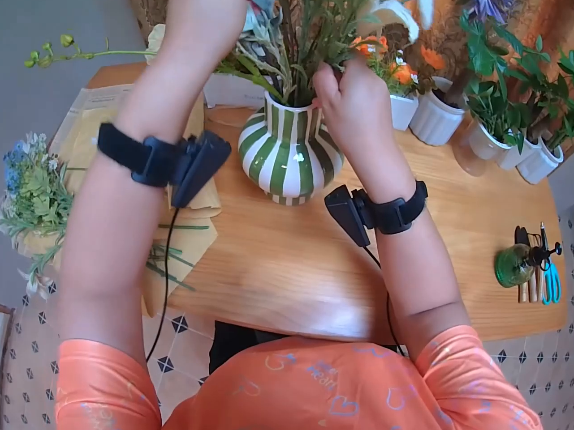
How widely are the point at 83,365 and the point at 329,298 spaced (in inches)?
13.23

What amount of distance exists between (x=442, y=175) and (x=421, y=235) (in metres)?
0.322

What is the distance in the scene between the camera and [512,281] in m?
0.370

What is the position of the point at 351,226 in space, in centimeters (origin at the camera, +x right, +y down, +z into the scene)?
(6.9, 1.3, 28.9)

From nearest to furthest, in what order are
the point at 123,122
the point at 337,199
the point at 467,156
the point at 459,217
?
the point at 123,122
the point at 337,199
the point at 459,217
the point at 467,156

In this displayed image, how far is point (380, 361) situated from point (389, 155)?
0.205m

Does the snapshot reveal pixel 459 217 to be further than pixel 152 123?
Yes

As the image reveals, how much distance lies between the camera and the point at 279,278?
40.3cm

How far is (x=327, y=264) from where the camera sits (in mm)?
419

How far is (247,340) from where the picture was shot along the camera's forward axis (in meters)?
0.586

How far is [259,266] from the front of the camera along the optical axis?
40.8cm

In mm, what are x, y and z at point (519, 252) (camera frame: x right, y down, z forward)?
(437, 76, 377)

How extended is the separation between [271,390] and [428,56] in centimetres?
53.6

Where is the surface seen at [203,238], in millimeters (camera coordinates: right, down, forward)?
(-133, 39, 428)

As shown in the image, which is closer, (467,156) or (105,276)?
(105,276)

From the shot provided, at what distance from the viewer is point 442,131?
47.9cm

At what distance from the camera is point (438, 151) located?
1.722ft

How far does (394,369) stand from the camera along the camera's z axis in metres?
0.232

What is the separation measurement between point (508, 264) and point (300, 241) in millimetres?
405

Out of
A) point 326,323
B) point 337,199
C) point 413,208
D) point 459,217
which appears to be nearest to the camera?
point 413,208

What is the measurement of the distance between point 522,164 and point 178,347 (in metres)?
1.338

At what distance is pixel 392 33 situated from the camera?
86.3 cm
